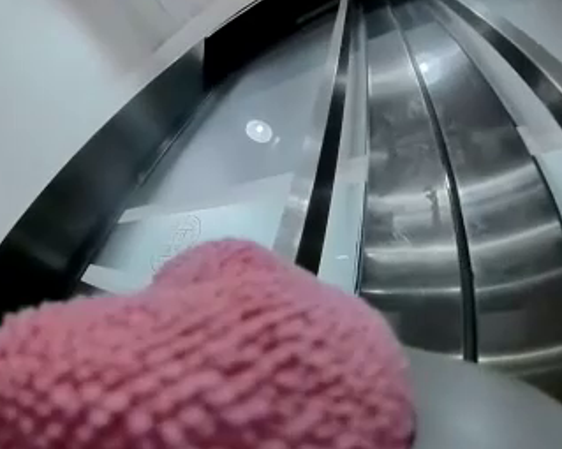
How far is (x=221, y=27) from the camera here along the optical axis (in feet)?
3.617

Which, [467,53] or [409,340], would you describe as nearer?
[409,340]

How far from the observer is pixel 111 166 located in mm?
784

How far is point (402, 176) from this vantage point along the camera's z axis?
0.911 ft

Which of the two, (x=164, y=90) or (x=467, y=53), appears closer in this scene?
(x=467, y=53)

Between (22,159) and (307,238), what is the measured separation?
407.9 cm

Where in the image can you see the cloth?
(201, 423)

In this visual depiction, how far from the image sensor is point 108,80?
11.027 ft

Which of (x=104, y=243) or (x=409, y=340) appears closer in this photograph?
(x=409, y=340)

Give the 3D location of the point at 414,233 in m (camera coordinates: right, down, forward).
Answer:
(0.122, 0.010, 0.235)

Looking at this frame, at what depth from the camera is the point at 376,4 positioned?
0.706 metres

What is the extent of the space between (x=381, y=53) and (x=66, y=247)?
3.195 feet

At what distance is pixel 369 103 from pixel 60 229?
865 millimetres

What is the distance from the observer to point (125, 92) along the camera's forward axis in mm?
3635

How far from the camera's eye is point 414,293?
0.674 feet

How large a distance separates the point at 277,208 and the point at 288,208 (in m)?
0.164

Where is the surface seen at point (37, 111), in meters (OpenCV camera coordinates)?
(-3.288, -1.427, 2.539)

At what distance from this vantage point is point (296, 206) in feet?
0.709
